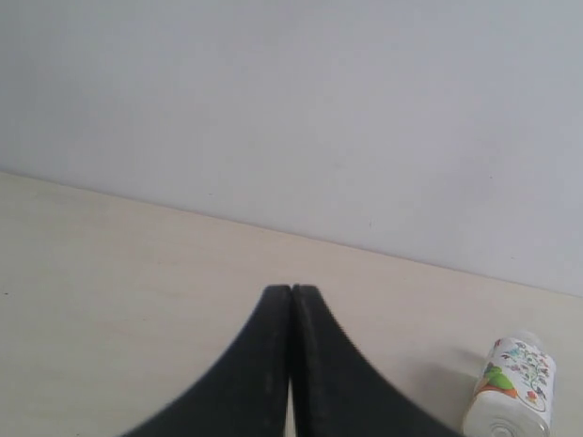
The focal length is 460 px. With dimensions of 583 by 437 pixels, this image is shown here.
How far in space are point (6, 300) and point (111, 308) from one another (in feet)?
0.295

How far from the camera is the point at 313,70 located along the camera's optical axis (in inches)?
23.26

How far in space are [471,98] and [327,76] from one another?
19.7 cm

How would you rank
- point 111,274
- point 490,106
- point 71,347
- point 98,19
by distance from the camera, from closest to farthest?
point 71,347 → point 111,274 → point 98,19 → point 490,106

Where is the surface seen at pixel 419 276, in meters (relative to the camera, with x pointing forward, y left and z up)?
(0.695, -0.191, -0.086)

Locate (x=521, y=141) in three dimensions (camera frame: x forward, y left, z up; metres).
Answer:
(0.649, -0.322, 0.108)

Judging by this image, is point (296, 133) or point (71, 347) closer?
point (71, 347)

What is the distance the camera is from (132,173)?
654 millimetres

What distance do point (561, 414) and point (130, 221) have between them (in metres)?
0.540

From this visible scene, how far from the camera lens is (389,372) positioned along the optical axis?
47.8cm

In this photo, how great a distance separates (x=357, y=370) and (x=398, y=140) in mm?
595

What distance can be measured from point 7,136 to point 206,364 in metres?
0.441

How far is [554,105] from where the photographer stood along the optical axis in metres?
0.626

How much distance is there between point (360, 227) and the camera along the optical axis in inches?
27.87

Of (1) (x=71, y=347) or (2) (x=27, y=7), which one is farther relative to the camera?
(2) (x=27, y=7)

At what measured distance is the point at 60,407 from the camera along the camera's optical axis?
0.343m

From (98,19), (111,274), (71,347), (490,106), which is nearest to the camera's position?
(71,347)

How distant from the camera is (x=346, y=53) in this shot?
0.582 meters

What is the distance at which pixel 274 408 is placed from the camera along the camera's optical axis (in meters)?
0.067

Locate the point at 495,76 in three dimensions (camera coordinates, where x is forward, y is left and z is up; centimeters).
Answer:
(60.4, -26.7, 18.7)

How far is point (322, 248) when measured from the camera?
0.688 metres

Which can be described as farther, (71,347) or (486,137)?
(486,137)

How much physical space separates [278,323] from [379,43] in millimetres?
553
